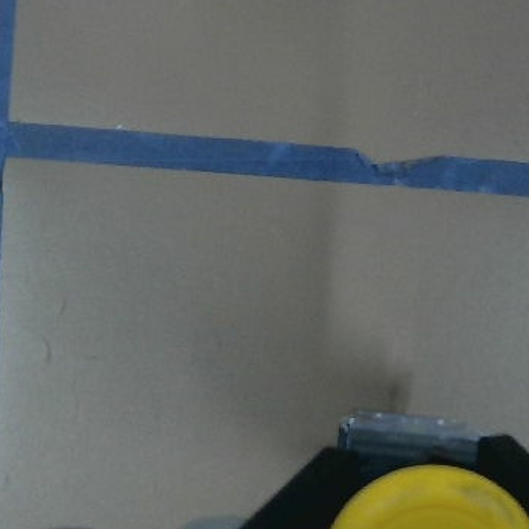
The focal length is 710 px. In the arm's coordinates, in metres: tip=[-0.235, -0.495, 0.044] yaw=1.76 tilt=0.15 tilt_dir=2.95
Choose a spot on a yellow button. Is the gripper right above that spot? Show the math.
Yellow button: at (433, 525)
Spot straight below the gripper: (413, 471)
Error right in the image ≈ -0.001 m
Error up in the image ≈ 0.004 m
Image right, in the arm's axes = (cos(yaw), sin(yaw)) = (cos(1.76), sin(1.76)) = (-0.188, 0.982)
Image up, in the arm's axes = (-sin(yaw), cos(yaw)) = (-0.982, -0.188)
Move = error right * image right + error up * image up = -0.001 * (-0.188, 0.982) + 0.004 * (-0.982, -0.188) = (-0.004, -0.002) m
New position = tip + move = (-0.235, -0.495) + (-0.004, -0.002) = (-0.239, -0.497) m
Length of the move = sqrt((-0.004)^2 + (-0.002)^2) = 0.004 m
Lined up (within 0.02 m)? 0.004 < 0.02, so yes
